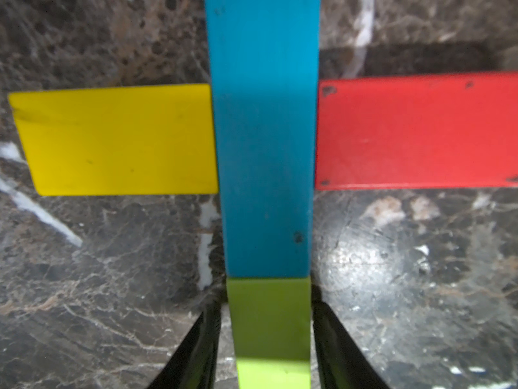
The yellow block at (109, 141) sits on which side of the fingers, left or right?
left

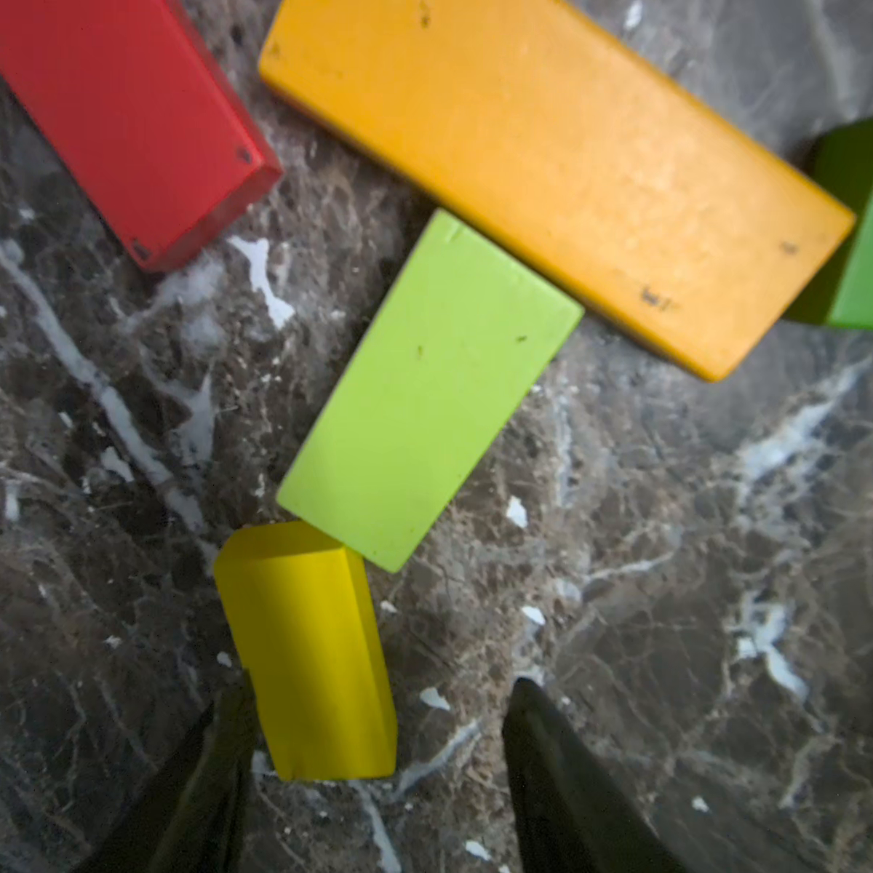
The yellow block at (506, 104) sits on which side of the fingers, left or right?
right

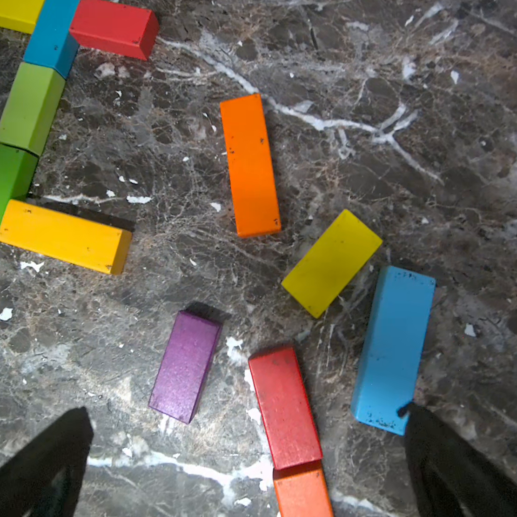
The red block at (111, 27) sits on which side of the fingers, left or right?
left

